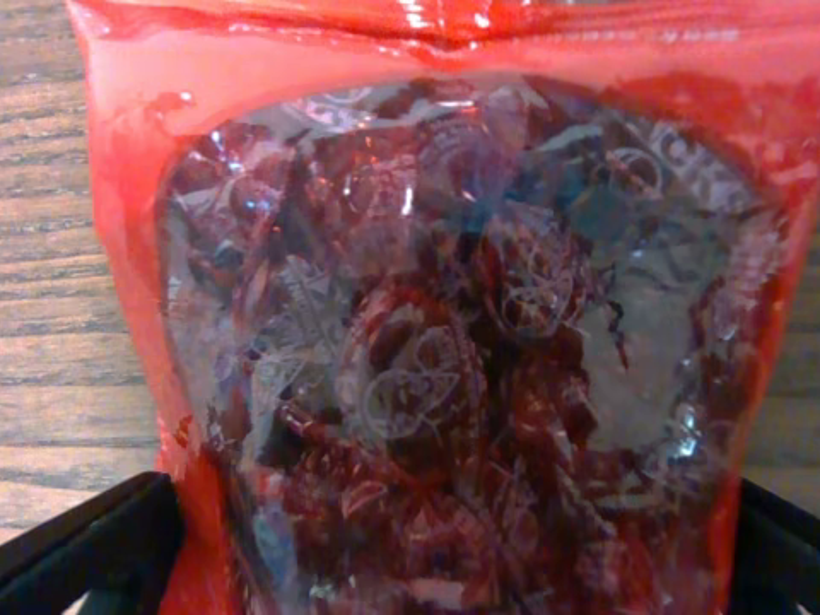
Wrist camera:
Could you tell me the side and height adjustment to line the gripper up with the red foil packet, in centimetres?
right by 0.3 cm, up by 5.4 cm
